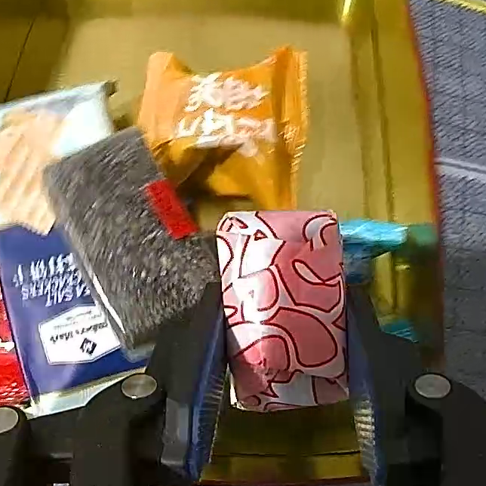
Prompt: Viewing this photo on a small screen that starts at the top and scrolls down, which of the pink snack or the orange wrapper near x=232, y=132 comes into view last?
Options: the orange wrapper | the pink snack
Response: the pink snack

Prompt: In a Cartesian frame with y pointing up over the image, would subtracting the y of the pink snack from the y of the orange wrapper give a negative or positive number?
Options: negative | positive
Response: positive

